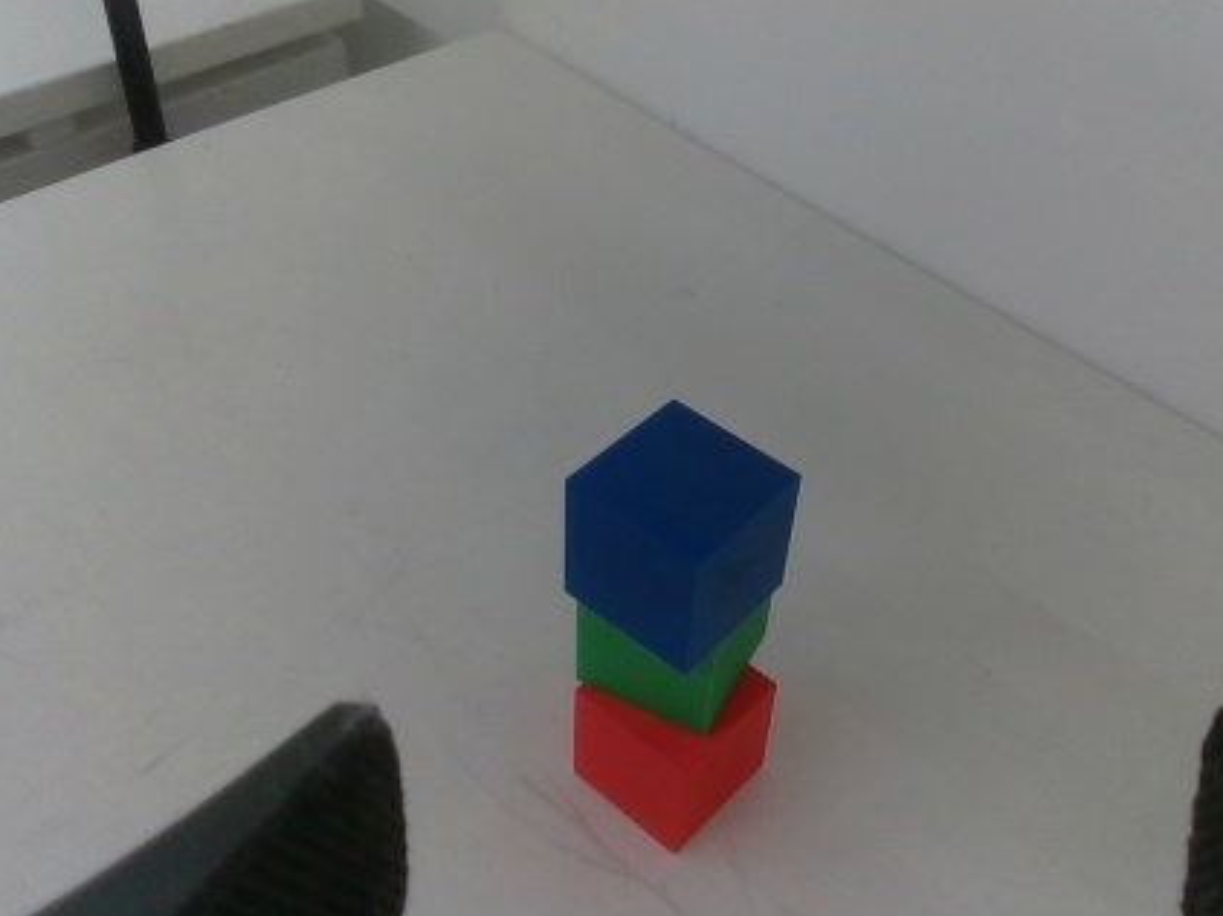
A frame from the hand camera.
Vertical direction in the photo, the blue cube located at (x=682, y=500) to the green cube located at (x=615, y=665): down.
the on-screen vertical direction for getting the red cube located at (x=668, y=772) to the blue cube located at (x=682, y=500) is up
